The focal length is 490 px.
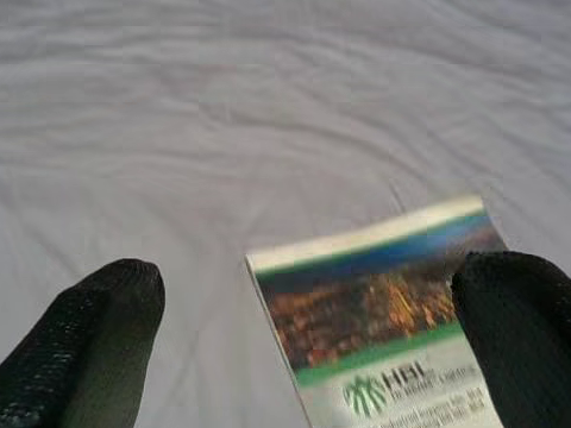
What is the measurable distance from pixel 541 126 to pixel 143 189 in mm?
349

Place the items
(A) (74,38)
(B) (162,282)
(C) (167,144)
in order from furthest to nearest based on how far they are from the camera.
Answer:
(A) (74,38) → (C) (167,144) → (B) (162,282)

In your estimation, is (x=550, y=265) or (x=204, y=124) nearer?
(x=550, y=265)

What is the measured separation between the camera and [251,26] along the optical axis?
20.71 inches

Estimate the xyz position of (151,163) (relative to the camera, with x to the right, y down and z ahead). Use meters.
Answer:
(-0.103, -0.039, 0.374)

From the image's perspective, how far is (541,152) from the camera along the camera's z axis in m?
0.41

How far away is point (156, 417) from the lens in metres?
0.24

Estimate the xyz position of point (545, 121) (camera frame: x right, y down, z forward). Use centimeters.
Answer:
(23.6, -8.4, 44.0)

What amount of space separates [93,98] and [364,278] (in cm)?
29.2

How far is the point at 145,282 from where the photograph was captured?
0.09 meters

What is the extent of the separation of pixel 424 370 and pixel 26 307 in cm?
23.8

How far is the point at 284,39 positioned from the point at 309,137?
6.27 inches

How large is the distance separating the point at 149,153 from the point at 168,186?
4.0cm

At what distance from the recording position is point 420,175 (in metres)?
0.38

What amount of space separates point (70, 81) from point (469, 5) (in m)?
0.46

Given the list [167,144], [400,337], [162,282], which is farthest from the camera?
[167,144]

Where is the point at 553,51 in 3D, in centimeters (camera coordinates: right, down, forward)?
(29.0, -17.5, 52.6)

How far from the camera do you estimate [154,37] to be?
1.650 ft

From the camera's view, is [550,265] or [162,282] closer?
[550,265]

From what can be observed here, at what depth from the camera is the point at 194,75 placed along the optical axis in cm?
45.9

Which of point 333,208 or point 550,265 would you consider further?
point 333,208

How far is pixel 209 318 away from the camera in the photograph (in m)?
0.28

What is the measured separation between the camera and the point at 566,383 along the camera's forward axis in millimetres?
65
